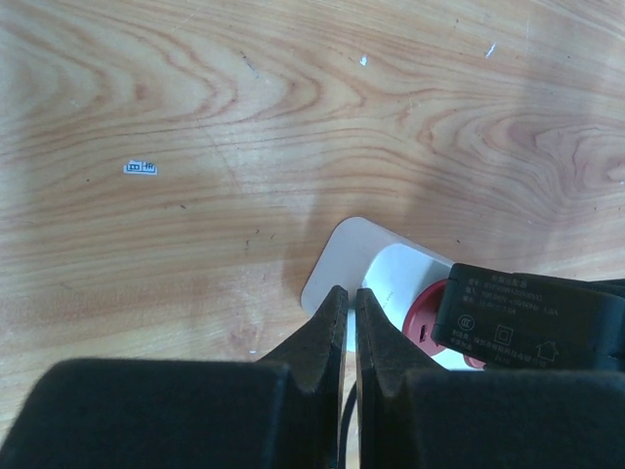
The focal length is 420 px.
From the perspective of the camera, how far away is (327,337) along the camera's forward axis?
0.310 ft

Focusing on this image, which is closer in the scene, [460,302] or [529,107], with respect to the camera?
[460,302]

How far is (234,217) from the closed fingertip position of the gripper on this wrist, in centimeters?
4.8

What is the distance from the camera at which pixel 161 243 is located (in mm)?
141

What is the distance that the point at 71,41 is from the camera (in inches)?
4.40

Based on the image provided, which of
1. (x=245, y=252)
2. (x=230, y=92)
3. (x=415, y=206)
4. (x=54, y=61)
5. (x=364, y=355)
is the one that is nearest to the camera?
(x=364, y=355)

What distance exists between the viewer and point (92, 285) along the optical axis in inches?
5.36

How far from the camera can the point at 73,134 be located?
0.119 metres

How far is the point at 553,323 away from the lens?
117 mm

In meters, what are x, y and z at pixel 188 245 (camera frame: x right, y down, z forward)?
(-0.041, 0.004, 0.145)

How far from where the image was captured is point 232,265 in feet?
0.509

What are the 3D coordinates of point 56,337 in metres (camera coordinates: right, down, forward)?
(-0.079, 0.032, 0.137)

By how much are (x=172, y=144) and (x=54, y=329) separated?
68 millimetres

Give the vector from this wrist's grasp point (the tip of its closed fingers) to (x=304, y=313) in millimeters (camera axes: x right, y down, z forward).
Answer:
(-17, 13, 30)

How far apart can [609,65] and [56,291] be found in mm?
271

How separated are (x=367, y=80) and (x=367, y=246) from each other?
6.0 centimetres

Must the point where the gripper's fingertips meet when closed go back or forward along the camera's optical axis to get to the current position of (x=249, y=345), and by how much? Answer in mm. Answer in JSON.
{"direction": "forward", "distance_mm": 23}

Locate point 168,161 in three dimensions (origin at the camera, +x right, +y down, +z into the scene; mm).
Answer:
(-43, -22, 133)

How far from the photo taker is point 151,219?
13.7cm

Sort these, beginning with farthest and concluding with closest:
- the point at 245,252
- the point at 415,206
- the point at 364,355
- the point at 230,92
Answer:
1. the point at 415,206
2. the point at 245,252
3. the point at 230,92
4. the point at 364,355

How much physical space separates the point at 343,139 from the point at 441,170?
0.054 meters

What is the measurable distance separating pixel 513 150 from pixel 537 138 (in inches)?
0.70

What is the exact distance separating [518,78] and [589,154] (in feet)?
0.282

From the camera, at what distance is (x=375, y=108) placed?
15.7 cm

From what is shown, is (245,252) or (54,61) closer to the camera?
(54,61)

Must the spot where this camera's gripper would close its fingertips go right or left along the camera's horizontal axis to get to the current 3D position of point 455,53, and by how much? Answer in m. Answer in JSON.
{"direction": "right", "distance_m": 0.043}

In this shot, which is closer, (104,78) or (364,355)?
(364,355)
